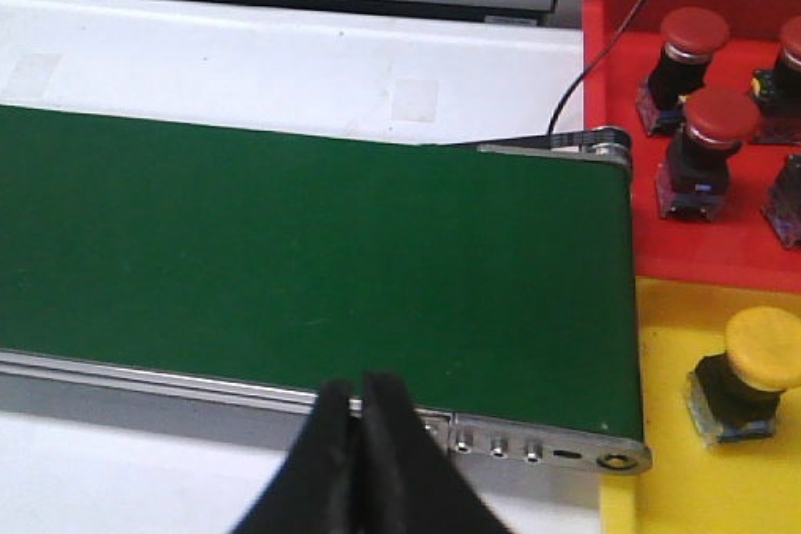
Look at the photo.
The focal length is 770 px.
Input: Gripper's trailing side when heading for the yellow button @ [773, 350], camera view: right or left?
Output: left
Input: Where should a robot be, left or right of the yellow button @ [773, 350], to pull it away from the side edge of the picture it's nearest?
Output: left
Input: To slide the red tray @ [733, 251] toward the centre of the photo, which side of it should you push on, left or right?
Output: right
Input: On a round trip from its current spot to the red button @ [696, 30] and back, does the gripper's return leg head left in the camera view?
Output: yes
